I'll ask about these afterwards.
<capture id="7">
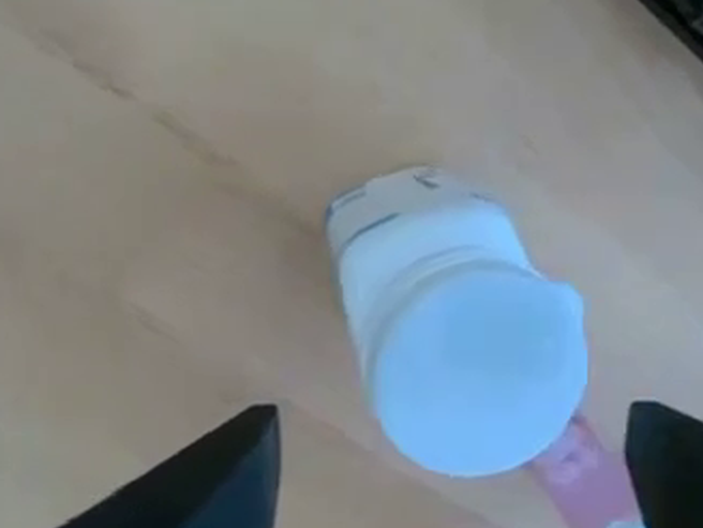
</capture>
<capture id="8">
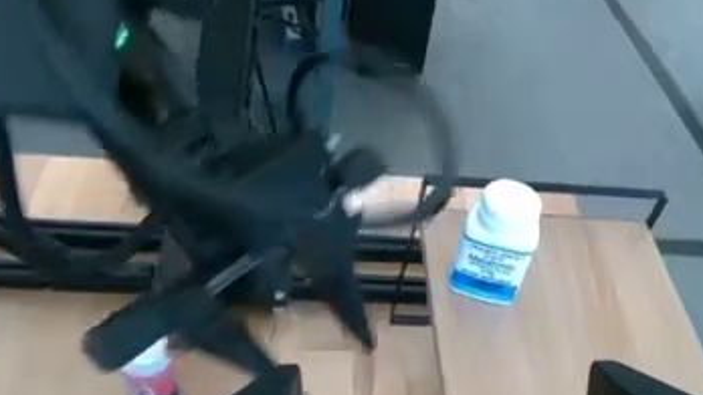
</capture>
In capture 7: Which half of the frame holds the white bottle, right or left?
right

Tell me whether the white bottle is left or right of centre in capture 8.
right

